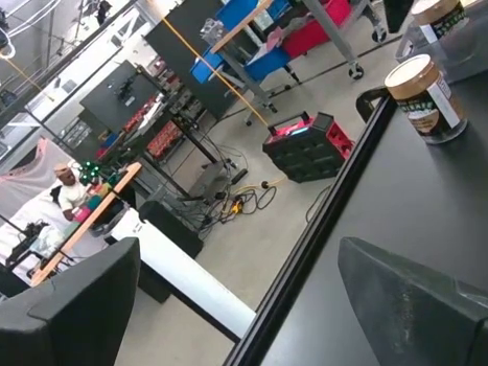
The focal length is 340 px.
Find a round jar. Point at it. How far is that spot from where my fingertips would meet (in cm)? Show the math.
Where the fingertips would meet: at (241, 250), depth ~ 11.0 cm
Round jar: at (419, 89), depth ~ 42.3 cm
Forward = object depth - fingertip depth = 42.3 - 11.0 = 31.3 cm
Right of the fingertips ~ 25.4 cm
Down from the fingertips ~ -14.7 cm
Distance = sqrt(forward**2 + right**2 + down**2) = sqrt(31.3**2 + 25.4**2 + (-14.7)**2) = 42.9 cm
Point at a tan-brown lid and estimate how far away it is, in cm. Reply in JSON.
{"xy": [431, 15], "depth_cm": 49.5}
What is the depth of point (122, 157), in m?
3.194
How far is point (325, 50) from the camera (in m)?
4.025
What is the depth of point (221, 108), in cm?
504.2
